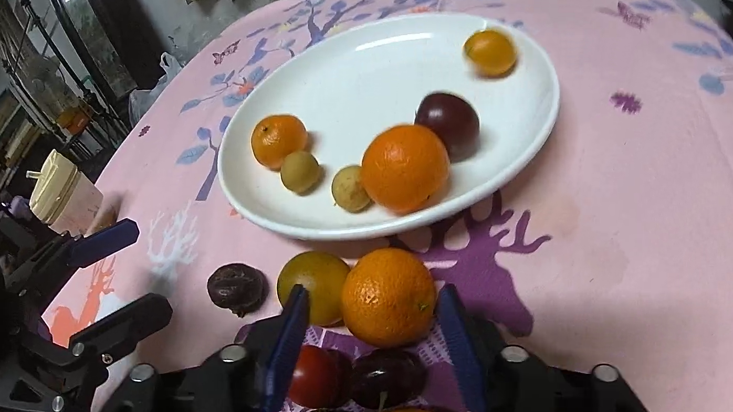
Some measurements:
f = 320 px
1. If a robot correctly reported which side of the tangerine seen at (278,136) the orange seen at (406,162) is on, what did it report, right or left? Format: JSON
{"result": "right"}
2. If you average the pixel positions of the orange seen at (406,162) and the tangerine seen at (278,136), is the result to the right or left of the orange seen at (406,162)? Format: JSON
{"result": "left"}
